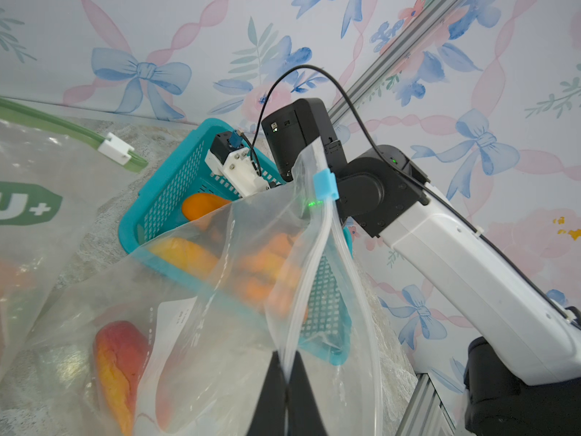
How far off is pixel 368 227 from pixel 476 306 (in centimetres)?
12.2

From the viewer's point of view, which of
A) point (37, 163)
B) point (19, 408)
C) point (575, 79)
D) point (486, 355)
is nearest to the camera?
point (37, 163)

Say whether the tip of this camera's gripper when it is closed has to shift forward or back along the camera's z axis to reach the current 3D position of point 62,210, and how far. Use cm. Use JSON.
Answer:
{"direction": "forward", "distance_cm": 4.7}

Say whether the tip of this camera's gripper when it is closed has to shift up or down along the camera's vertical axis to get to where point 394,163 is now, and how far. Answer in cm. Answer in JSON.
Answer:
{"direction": "up", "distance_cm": 10.0}

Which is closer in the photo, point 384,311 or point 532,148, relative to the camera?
point 532,148

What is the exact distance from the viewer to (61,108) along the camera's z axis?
14.40 inches

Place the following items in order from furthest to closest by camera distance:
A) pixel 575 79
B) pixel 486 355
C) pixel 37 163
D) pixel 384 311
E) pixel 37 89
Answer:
pixel 384 311
pixel 575 79
pixel 37 89
pixel 486 355
pixel 37 163

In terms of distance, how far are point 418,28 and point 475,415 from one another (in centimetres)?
69.2

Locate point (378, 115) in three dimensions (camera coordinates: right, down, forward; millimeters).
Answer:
(241, -264, 680)

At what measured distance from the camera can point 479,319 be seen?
0.775 feet

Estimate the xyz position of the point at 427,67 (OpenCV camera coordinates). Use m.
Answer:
(0.328, -0.337, 0.593)

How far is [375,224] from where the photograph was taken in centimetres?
23.9

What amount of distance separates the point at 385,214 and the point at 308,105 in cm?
12.0

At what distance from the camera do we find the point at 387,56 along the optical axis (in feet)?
2.035

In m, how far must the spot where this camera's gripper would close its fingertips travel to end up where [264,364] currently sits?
0.150

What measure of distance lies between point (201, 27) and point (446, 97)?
0.538m

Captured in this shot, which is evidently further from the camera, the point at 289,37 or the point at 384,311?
the point at 384,311

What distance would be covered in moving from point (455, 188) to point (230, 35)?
56.8cm

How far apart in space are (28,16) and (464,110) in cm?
74.9

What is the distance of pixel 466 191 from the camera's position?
57.4cm

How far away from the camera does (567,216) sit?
1.562 ft

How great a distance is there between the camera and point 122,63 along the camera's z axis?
0.369 meters

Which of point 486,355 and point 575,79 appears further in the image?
point 575,79

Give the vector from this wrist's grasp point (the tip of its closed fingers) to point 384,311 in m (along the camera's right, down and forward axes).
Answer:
(0.261, 0.192, 0.581)

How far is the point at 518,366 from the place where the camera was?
232mm

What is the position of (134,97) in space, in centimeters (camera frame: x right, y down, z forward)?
(-27.4, -19.7, 42.6)

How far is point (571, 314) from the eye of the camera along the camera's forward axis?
0.232 metres
